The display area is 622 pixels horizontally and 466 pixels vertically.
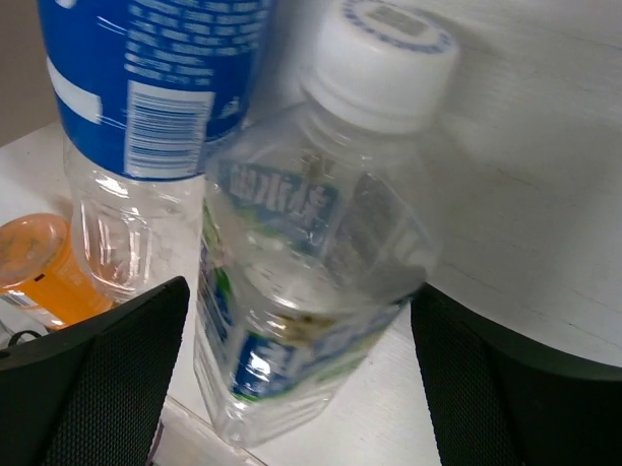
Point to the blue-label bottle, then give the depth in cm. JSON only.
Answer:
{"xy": [152, 84], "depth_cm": 10.0}

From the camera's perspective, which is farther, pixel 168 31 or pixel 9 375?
pixel 168 31

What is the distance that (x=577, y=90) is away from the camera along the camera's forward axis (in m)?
0.10

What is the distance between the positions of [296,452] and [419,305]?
30.4cm

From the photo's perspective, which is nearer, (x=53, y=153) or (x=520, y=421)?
(x=520, y=421)

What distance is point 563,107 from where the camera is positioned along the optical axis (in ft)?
0.35

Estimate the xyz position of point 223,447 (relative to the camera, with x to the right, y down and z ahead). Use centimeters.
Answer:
(-10.6, 25.9, 47.3)

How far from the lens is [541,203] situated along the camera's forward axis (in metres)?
0.12

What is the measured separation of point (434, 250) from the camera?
0.15 meters

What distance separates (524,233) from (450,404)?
65 millimetres

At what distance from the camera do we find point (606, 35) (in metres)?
0.09

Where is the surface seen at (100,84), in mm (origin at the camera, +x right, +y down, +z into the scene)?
(-53, -37, 101)

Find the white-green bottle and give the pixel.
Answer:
(295, 266)

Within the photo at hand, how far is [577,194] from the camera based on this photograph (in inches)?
4.61

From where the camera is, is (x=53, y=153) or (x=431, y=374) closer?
(x=431, y=374)

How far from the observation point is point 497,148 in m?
0.12

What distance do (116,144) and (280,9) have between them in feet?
0.23

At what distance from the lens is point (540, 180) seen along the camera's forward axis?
0.12 m

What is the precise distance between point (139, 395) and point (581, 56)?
0.478 feet
